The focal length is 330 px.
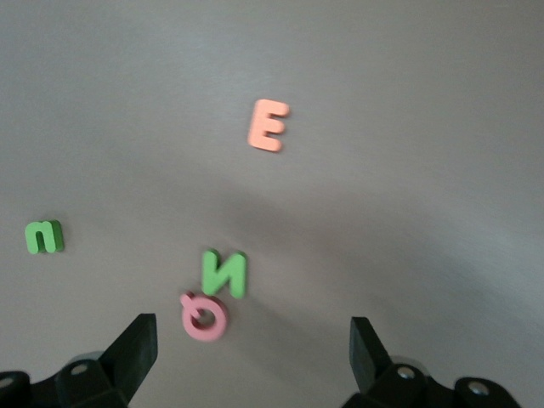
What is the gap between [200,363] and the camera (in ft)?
0.82

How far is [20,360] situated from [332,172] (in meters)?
0.29

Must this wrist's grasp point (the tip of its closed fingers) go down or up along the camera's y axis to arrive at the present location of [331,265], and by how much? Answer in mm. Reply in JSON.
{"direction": "up", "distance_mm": 22}

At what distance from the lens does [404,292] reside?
0.742 feet

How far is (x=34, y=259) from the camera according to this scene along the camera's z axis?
25.4cm

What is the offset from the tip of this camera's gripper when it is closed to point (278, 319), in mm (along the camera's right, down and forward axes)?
(13, 19, 74)

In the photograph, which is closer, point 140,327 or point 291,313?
point 140,327

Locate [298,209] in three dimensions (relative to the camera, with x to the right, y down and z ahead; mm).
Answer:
(17, 1, 227)

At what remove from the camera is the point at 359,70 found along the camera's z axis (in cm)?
21.1

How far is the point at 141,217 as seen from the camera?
0.24 meters

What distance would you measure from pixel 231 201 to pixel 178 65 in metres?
0.10

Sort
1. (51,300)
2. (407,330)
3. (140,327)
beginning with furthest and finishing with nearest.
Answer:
(51,300) > (407,330) > (140,327)

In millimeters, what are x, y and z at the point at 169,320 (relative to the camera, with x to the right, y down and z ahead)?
(-79, 85, 248)

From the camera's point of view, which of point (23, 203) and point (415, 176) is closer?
point (415, 176)

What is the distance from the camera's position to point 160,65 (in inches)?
8.83

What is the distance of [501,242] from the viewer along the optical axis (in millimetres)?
215

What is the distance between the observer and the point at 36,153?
0.24 m

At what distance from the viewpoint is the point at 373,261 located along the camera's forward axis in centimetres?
22.6

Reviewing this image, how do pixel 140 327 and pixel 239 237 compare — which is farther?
pixel 239 237

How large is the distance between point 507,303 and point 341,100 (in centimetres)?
17.6

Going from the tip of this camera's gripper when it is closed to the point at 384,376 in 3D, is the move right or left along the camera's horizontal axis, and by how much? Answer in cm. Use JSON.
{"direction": "right", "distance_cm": 4.5}

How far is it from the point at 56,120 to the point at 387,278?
0.26m

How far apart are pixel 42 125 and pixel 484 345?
35.1 centimetres

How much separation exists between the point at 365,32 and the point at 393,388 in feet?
0.66

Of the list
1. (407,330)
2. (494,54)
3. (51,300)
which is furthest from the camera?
(51,300)

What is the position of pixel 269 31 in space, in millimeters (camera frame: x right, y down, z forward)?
(-4, -115, 214)

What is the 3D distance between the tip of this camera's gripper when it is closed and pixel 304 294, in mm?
77
